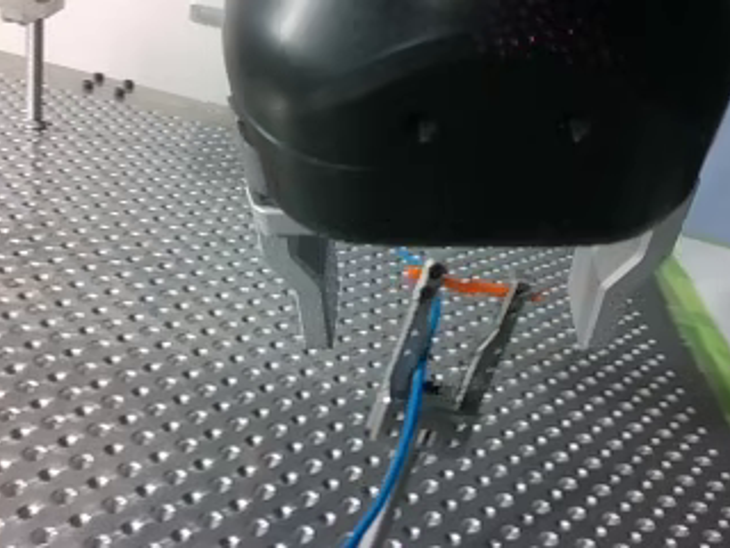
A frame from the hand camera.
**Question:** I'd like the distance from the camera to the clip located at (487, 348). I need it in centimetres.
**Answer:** 19.8cm

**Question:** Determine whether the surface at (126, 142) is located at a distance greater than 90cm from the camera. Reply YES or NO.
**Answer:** NO

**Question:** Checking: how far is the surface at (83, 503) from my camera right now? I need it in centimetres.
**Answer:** 29.2cm

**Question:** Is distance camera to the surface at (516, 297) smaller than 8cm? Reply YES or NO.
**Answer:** NO

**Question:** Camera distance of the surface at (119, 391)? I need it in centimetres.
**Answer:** 35.3cm

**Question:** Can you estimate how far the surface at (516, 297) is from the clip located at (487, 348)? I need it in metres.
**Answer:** 0.018m

